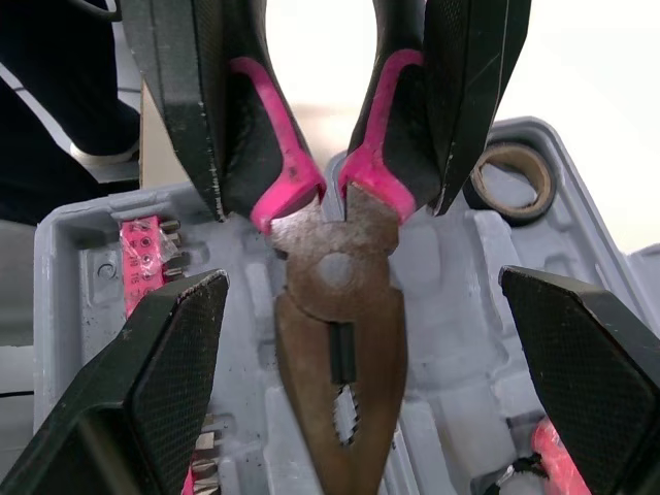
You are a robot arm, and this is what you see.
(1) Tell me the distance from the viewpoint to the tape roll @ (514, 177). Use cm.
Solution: The tape roll @ (514, 177) sits about 20.3 centimeters away.
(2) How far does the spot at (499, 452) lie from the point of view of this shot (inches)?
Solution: I'd estimate 6.3 inches.
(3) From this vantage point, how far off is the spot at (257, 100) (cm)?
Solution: Roughly 8.8 centimeters from the viewpoint.
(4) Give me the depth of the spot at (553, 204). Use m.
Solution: Roughly 0.197 meters.
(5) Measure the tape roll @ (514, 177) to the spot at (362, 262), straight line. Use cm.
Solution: approx 15.2 centimeters
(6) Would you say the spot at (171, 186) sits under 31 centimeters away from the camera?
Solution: yes
